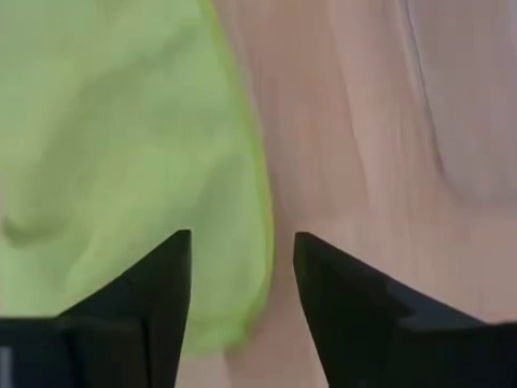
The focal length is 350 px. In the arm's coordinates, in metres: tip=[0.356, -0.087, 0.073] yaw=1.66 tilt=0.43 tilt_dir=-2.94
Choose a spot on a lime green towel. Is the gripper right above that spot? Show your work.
Lime green towel: at (98, 84)
Spot straight below the gripper: (239, 241)
Offset right in the picture ≈ -0.077 m
Offset up in the picture ≈ 0.084 m
Picture right, in the arm's axes = (cos(yaw), sin(yaw)) = (cos(1.66), sin(1.66)) = (-0.089, 0.996)
Picture up, in the arm's axes = (-sin(yaw), cos(yaw)) = (-0.996, -0.089)
Move = offset right · picture right + offset up · picture up = -0.077 · (-0.089, 0.996) + 0.084 · (-0.996, -0.089) = (-0.077, -0.084) m
Goal = tip + move = (0.356, -0.087) + (-0.077, -0.084) = (0.279, -0.171) m
Length of the move = √((-0.077)² + (-0.084)²) = 0.114 m
Lined up (within 0.02 m)? 0.114 ≥ 0.02, so no
